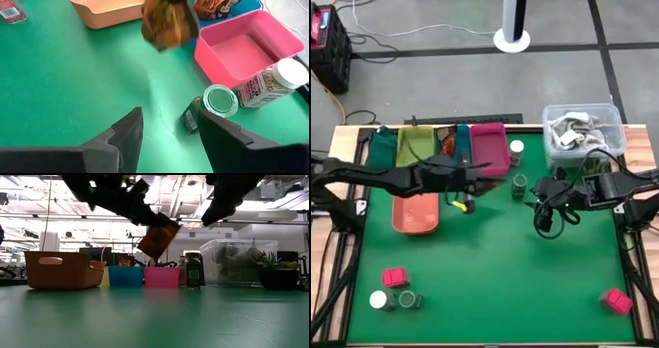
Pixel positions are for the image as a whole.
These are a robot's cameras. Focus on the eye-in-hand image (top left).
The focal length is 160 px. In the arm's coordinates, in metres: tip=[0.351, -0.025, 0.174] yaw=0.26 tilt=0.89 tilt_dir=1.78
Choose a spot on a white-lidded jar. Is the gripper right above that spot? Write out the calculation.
White-lidded jar: at (275, 82)
Going straight down, the gripper lands at: (157, 150)
Error right in the picture ≈ 0.170 m
Error up in the picture ≈ 0.084 m
Picture right, in the arm's axes = (cos(yaw), sin(yaw)) = (cos(0.26), sin(0.26)) = (0.966, 0.257)
Picture up, in the arm's axes = (-sin(yaw), cos(yaw)) = (-0.257, 0.966)
Move = error right * picture right + error up * picture up = 0.170 * (0.966, 0.257) + 0.084 * (-0.257, 0.966) = (0.143, 0.125) m
Target = tip + move = (0.351, -0.025) + (0.143, 0.125) = (0.494, 0.100) m
Length of the move = sqrt(0.143^2 + 0.125^2) = 0.190 m
Lined up (within 0.02 m)? 0.190 >= 0.02, so no
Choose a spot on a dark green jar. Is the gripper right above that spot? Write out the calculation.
Dark green jar: at (215, 104)
Going straight down, the gripper lands at: (157, 150)
Error right in the picture ≈ 0.063 m
Error up in the picture ≈ 0.038 m
Picture right, in the arm's axes = (cos(yaw), sin(yaw)) = (cos(0.26), sin(0.26)) = (0.966, 0.257)
Picture up, in the arm's axes = (-sin(yaw), cos(yaw)) = (-0.257, 0.966)
Move = error right * picture right + error up * picture up = 0.063 * (0.966, 0.257) + 0.038 * (-0.257, 0.966) = (0.051, 0.053) m
Target = tip + move = (0.351, -0.025) + (0.051, 0.053) = (0.402, 0.028) m
Length of the move = sqrt(0.051^2 + 0.053^2) = 0.074 m
Lined up (within 0.02 m)? 0.074 >= 0.02, so no
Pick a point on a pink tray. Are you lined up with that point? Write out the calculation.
Pink tray: at (251, 48)
Going straight down, the gripper lands at: (157, 150)
Error right in the picture ≈ 0.227 m
Error up in the picture ≈ 0.234 m
Picture right, in the arm's axes = (cos(yaw), sin(yaw)) = (cos(0.26), sin(0.26)) = (0.966, 0.257)
Picture up, in the arm's axes = (-sin(yaw), cos(yaw)) = (-0.257, 0.966)
Move = error right * picture right + error up * picture up = 0.227 * (0.966, 0.257) + 0.234 * (-0.257, 0.966) = (0.159, 0.284) m
Target = tip + move = (0.351, -0.025) + (0.159, 0.284) = (0.510, 0.259) m
Length of the move = sqrt(0.159^2 + 0.284^2) = 0.325 m
Lined up (within 0.02 m)? 0.325 >= 0.02, so no
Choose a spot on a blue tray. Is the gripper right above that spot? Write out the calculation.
Blue tray: at (247, 6)
Going straight down, the gripper lands at: (157, 150)
Error right in the picture ≈ 0.214 m
Error up in the picture ≈ 0.317 m
Picture right, in the arm's axes = (cos(yaw), sin(yaw)) = (cos(0.26), sin(0.26)) = (0.966, 0.257)
Picture up, in the arm's axes = (-sin(yaw), cos(yaw)) = (-0.257, 0.966)
Move = error right * picture right + error up * picture up = 0.214 * (0.966, 0.257) + 0.317 * (-0.257, 0.966) = (0.125, 0.361) m
Target = tip + move = (0.351, -0.025) + (0.125, 0.361) = (0.476, 0.336) m
Length of the move = sqrt(0.125^2 + 0.361^2) = 0.382 m
Lined up (within 0.02 m)? 0.382 >= 0.02, so no
